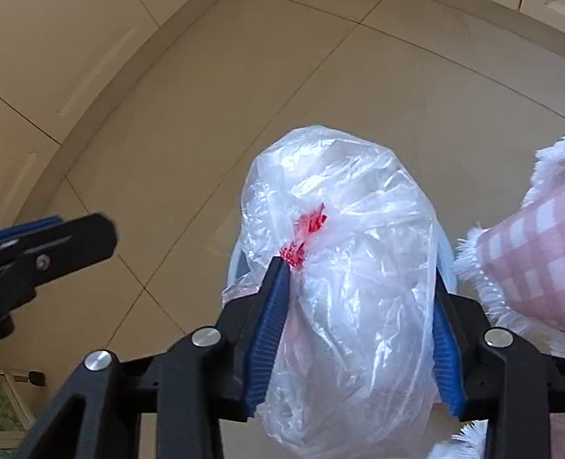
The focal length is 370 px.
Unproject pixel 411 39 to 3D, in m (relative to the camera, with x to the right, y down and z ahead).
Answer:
(0.279, -0.422, 0.721)

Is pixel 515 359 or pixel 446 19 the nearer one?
pixel 515 359

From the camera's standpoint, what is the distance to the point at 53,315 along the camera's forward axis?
2.750 feet

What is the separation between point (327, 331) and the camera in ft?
0.345

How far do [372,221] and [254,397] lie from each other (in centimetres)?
6.1

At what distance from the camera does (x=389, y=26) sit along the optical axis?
75.1cm

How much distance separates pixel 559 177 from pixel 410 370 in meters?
0.143

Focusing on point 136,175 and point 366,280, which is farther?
point 136,175

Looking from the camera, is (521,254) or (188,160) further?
(188,160)

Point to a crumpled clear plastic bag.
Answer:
(351, 286)

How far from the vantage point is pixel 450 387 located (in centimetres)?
7.1

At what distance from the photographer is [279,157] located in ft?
0.458

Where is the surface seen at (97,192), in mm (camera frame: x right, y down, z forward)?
(-487, -77, 890)

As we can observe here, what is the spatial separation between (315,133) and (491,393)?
0.106 metres

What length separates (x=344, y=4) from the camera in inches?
32.09

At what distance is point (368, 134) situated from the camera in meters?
0.692

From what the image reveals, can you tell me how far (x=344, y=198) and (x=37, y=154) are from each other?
39.73 inches

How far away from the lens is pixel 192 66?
2.982ft
